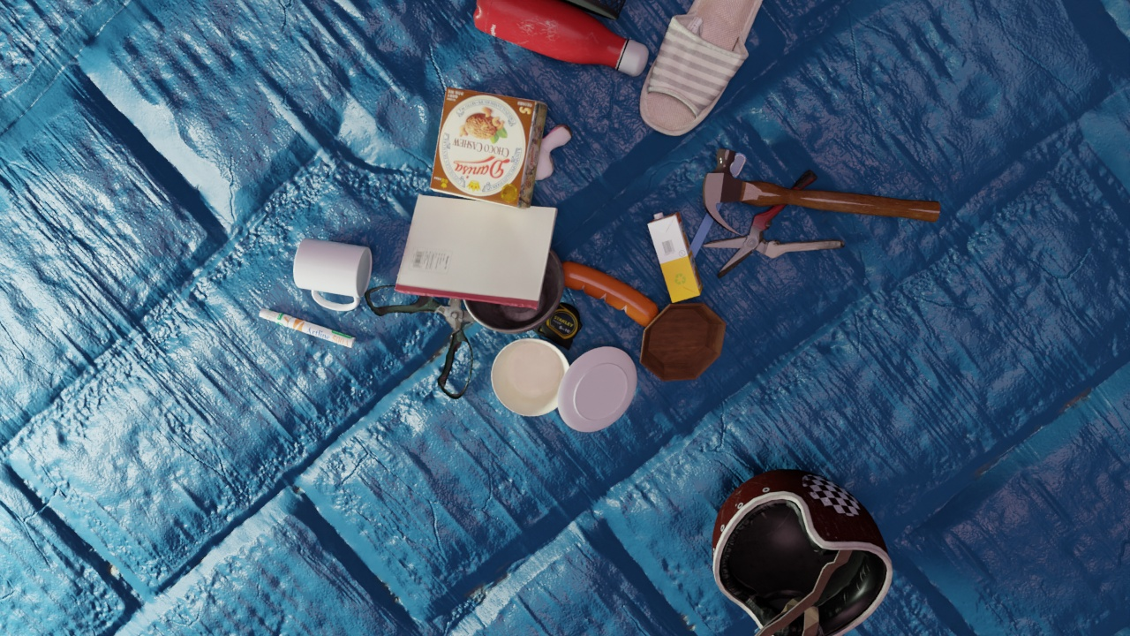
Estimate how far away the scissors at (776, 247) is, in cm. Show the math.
Edges: (813, 172), (718, 276)
True span parallel to the image plane ~ 20.1 cm
Apparent span = sqrt((813 - 718)**2 + (276 - 172)**2) = 141 px
Focal length ~ 810 px
Distance from the camera = focal length * true span / apparent span = 810 * 20.1 / 141 = 115.5 cm
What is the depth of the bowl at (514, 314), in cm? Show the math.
Edges: (473, 318), (562, 264)
True span parallel to the image plane ~ 14.8 cm
Apparent span = sqrt((562 - 473)**2 + (318 - 264)**2) = 104 px
Distance from the camera = focal length * true span / apparent span = 810 * 14.8 / 104 = 115.3 cm
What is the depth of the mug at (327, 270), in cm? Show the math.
Edges: (293, 273), (371, 273)
True span parallel to the image plane ~ 11.4 cm
Apparent span = 371 - 293 = 78 px
Distance from the camera = focal length * true span / apparent span = 810 * 11.4 / 78 = 118.4 cm
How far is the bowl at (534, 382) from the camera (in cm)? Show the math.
Edges: (529, 338), (529, 416)
True span parallel to the image plane ~ 11.5 cm
Apparent span = 416 - 338 = 78 px
Distance from the camera = focal length * true span / apparent span = 810 * 11.5 / 78 = 119.4 cm
